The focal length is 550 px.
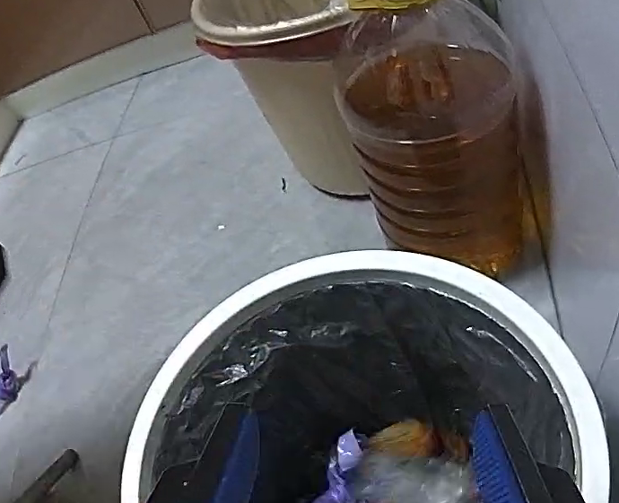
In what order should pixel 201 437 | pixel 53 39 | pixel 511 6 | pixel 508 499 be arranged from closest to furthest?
1. pixel 508 499
2. pixel 201 437
3. pixel 511 6
4. pixel 53 39

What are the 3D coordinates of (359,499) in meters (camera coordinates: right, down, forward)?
(0.033, 0.179, 0.370)

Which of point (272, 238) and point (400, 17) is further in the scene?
point (272, 238)

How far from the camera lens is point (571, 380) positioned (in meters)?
0.23

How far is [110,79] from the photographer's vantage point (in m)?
1.09

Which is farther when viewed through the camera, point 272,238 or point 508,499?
point 272,238

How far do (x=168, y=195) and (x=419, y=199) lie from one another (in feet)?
1.54

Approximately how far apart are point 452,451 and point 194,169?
608 mm

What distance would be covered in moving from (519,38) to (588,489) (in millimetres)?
417

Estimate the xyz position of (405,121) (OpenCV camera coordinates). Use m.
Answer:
(0.074, -0.103, 0.423)

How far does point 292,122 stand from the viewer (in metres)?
0.60

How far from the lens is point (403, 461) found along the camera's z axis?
1.224 feet

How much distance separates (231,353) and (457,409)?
158mm

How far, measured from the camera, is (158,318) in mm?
687

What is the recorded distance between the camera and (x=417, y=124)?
0.42 meters

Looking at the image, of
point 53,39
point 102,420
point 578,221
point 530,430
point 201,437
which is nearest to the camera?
point 530,430

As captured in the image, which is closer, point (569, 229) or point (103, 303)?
point (569, 229)

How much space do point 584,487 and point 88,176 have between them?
3.048 feet

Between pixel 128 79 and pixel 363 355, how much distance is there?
959 mm

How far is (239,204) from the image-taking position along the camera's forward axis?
758 millimetres

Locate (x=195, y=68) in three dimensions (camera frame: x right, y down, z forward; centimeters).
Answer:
(-22.7, -35.6, 102.8)

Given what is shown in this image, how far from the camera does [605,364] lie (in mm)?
321

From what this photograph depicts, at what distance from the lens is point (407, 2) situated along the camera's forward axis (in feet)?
1.18
